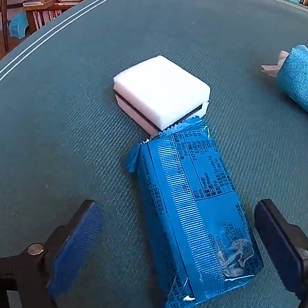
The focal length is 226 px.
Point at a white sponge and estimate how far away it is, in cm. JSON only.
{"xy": [161, 93], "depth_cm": 13.7}
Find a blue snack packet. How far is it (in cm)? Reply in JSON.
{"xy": [192, 219], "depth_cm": 9.9}
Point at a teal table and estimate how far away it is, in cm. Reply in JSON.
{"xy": [31, 139], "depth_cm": 14.5}
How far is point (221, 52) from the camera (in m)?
0.217
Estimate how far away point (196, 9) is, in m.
0.284
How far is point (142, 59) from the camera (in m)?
0.204
